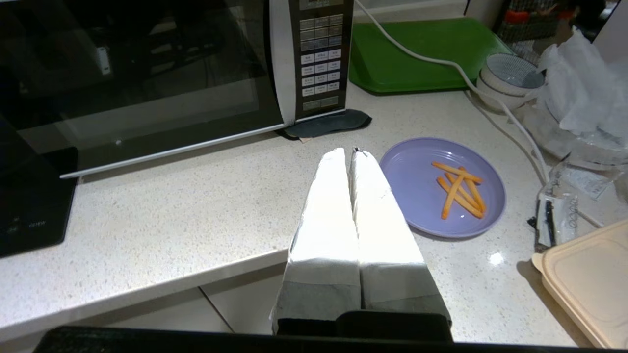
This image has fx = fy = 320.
estimated depth of the surface at (457, 248):
0.450m.
the surface at (613, 110) distance from viewpoint:
0.499m.
closer: the surface at (541, 132) or the surface at (187, 104):
The surface at (187, 104).
the surface at (237, 173) z-depth:
0.539m.
